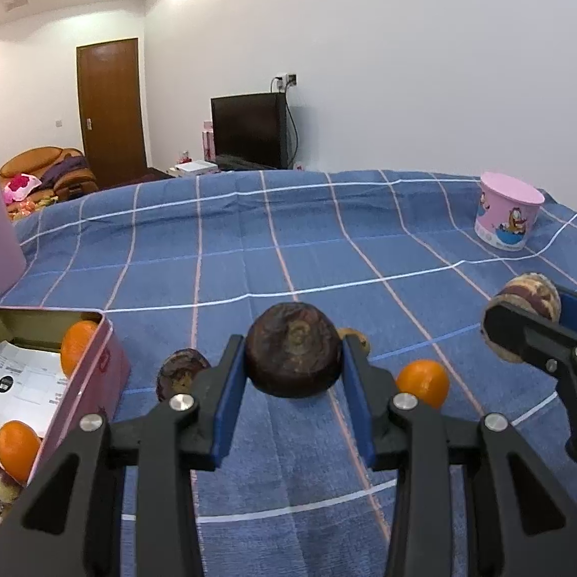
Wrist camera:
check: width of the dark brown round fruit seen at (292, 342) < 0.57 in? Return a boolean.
false
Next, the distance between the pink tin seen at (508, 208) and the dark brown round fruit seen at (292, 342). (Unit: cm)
36.9 cm
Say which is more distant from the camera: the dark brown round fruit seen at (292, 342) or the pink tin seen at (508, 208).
the pink tin
